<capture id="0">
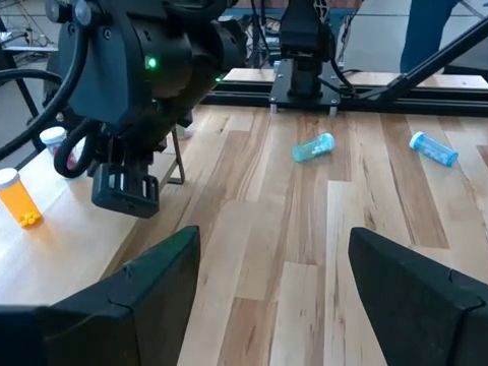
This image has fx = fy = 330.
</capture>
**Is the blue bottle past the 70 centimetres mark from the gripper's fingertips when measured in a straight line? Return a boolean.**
False

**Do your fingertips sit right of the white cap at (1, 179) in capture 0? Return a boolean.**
True

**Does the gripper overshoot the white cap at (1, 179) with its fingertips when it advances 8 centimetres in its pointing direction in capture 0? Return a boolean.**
False

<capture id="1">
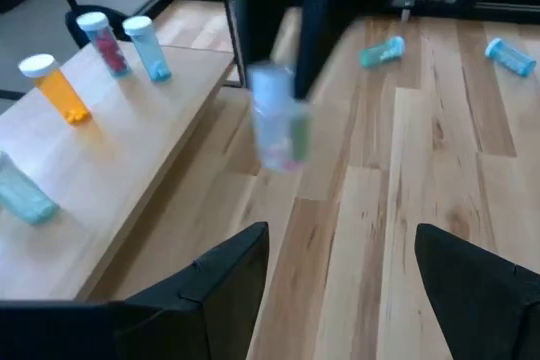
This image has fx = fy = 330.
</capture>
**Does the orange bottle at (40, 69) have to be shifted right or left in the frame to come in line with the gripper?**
Right

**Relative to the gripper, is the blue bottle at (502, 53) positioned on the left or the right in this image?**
Right

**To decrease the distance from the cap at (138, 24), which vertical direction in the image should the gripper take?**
Up

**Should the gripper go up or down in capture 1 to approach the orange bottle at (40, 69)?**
Up

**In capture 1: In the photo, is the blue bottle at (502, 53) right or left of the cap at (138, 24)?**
Right

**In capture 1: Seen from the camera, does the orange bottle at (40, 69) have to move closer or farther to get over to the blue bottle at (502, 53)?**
Farther

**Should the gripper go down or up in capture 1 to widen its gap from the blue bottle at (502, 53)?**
Down

